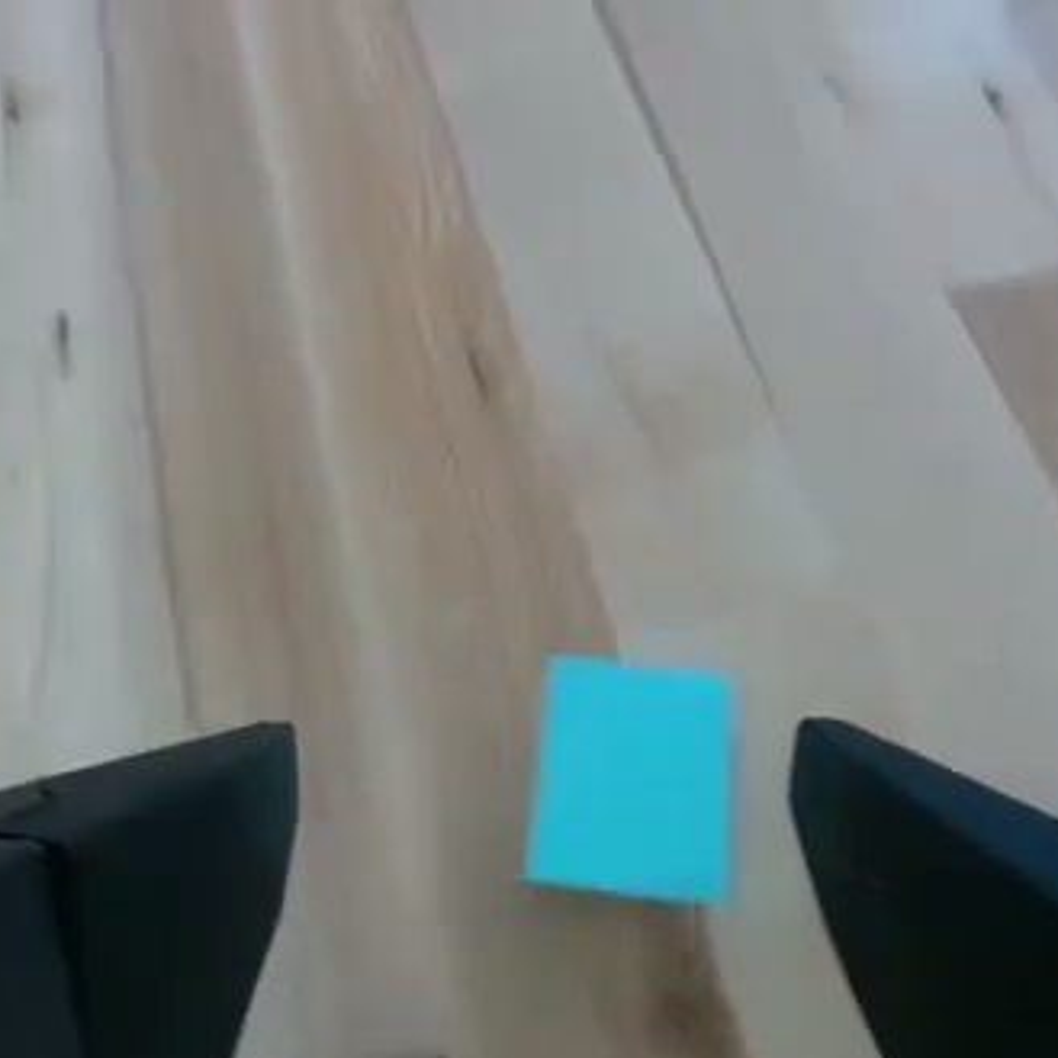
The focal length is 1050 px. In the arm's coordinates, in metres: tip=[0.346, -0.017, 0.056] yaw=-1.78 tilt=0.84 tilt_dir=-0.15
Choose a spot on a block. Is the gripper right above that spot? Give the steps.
Block: pixel (631, 779)
Where the gripper would land: (542, 876)
Error right in the image ≈ 0.014 m
Error up in the image ≈ 0.014 m
Image right, in the arm's axes = (cos(yaw), sin(yaw)) = (cos(-1.78), sin(-1.78)) = (-0.208, -0.978)
Image up, in the arm's axes = (-sin(yaw), cos(yaw)) = (0.978, -0.208)
Move = error right × image right + error up × image up = 0.014 × (-0.208, -0.978) + 0.014 × (0.978, -0.208) = (0.011, -0.017) m
Target = tip + move = (0.346, -0.017) + (0.011, -0.017) = (0.357, -0.034) m
Distance to move = √(0.011² + (-0.017)²) = 0.02025 m
Lined up (within 0.02 m)? 0.02025 ≥ 0.02, so no
